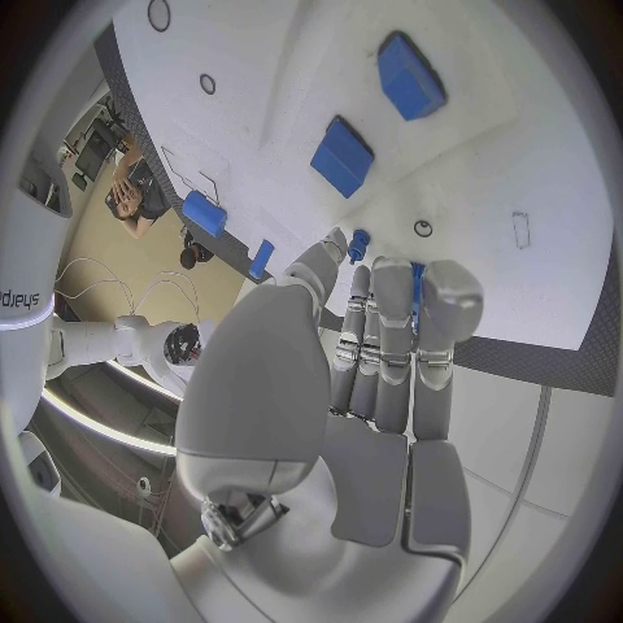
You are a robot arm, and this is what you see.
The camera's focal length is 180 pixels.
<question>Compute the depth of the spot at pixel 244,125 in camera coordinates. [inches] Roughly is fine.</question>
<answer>3</answer>
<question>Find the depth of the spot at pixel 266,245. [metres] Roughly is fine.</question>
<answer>0.19</answer>
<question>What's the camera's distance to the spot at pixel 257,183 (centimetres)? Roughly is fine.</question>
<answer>13</answer>
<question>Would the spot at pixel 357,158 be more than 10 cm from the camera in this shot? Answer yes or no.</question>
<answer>No.</answer>
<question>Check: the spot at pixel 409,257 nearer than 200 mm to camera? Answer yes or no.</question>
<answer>Yes.</answer>
